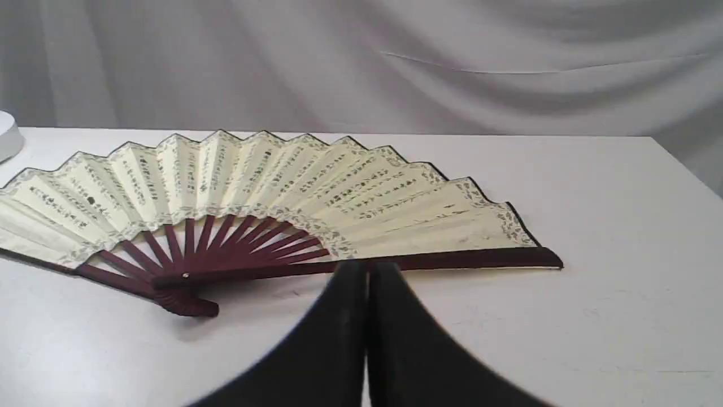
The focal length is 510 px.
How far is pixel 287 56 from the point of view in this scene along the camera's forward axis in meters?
1.364

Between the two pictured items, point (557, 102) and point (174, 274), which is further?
point (557, 102)

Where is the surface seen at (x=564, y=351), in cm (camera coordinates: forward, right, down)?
(36.0, 13.8, 12.5)

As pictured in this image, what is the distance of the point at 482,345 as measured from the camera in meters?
0.364

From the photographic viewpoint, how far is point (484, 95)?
55.99 inches

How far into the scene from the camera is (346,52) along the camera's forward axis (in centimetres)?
136.2

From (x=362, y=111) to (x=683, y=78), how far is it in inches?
34.59

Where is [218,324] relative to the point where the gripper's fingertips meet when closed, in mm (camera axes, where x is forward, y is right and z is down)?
(259, -110, 83)

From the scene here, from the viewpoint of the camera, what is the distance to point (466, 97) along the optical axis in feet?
4.675

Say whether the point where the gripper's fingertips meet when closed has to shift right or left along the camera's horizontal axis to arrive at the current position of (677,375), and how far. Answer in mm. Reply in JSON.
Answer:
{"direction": "right", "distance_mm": 205}

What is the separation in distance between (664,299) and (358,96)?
1092 millimetres

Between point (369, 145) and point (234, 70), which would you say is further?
point (234, 70)

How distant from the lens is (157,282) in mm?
377

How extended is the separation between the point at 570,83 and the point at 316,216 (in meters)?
1.142

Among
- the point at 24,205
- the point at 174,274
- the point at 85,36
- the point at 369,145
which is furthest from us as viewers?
the point at 85,36

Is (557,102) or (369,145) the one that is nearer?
(369,145)

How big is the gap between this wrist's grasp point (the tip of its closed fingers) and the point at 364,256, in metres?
0.310

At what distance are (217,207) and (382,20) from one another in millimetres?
943

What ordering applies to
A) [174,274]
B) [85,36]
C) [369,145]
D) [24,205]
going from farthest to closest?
[85,36]
[369,145]
[24,205]
[174,274]

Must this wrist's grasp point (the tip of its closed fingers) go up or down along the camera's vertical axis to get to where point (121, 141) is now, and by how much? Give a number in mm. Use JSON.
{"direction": "up", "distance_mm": 69}

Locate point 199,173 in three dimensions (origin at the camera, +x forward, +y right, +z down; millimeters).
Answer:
(565, -185, 1)

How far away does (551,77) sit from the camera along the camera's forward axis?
140.1cm

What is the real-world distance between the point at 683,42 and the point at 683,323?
1.236 meters

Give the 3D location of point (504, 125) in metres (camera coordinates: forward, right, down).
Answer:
(1.466, 0.391, -0.133)

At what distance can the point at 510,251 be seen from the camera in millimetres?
444

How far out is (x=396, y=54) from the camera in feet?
4.487

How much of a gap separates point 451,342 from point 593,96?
1.500 meters
